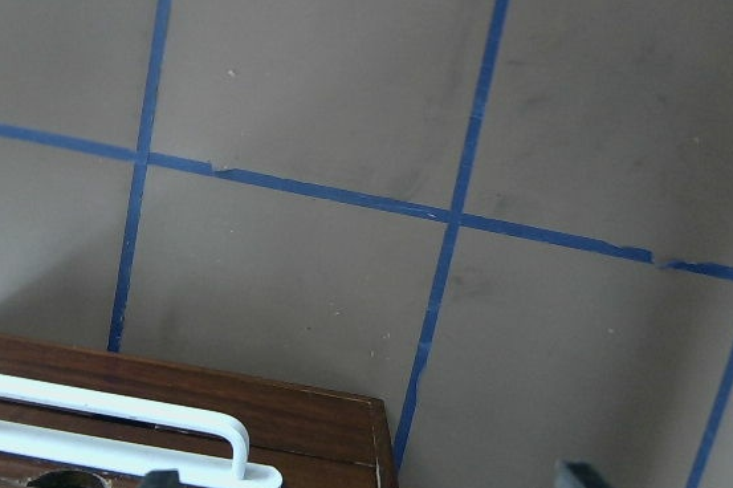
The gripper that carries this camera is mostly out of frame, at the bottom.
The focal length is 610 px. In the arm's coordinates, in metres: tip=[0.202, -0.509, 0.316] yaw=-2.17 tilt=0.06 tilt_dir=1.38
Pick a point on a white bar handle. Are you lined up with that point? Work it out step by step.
White bar handle: pixel (31, 391)
Spot straight below the gripper: (359, 278)
Error right in the image ≈ -0.181 m
Error up in the image ≈ -0.035 m
Image right, in the arm's axes = (cos(yaw), sin(yaw)) = (cos(-2.17), sin(-2.17)) = (-0.564, -0.826)
Image up, in the arm's axes = (-sin(yaw), cos(yaw)) = (0.826, -0.564)
Move = error right * image right + error up * image up = -0.181 * (-0.564, -0.826) + (-0.035) * (0.826, -0.564) = (0.073, 0.169) m
Goal = tip + move = (0.202, -0.509) + (0.073, 0.169) = (0.275, -0.340) m
Length of the move = sqrt(0.073^2 + 0.169^2) = 0.184 m
Lined up (within 0.02 m)? 0.184 >= 0.02, so no
